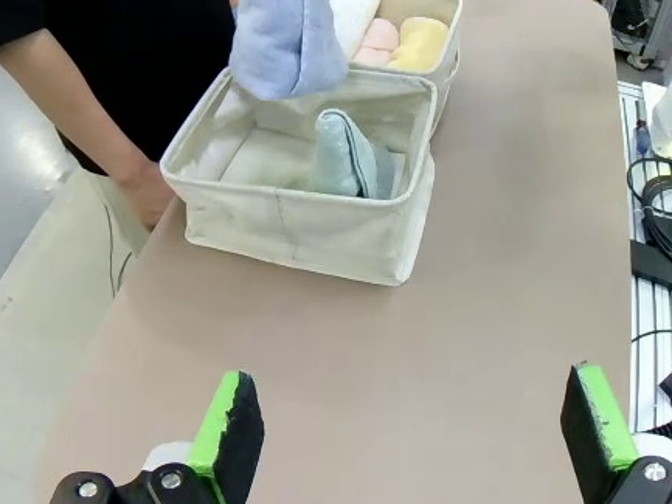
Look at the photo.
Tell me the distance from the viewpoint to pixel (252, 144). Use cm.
It's 76.8 centimeters away.

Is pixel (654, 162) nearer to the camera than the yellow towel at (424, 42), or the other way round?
Looks like the yellow towel at (424, 42).

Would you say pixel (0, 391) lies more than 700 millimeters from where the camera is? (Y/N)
Y

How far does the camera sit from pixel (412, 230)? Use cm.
Around 64.7 centimeters.

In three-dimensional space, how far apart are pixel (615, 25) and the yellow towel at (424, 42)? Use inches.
About 82.6 inches apart.

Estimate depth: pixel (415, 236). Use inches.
26.1 inches or so.

